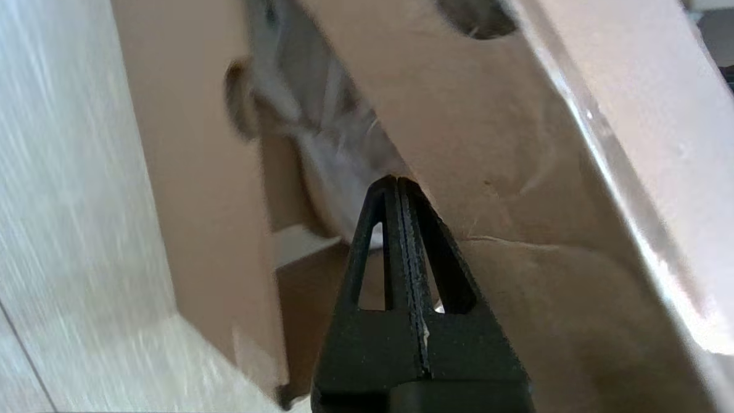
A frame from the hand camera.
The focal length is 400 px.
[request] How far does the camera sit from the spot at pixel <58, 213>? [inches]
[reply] about 8.1 inches
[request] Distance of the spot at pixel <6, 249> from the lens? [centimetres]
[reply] about 19.4 centimetres
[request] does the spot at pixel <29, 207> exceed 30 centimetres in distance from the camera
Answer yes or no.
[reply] no
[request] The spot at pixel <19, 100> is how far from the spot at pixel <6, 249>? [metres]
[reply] about 0.073 metres
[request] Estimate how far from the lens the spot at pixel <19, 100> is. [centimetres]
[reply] about 18.5 centimetres
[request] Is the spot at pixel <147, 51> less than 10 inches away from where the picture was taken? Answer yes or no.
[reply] yes
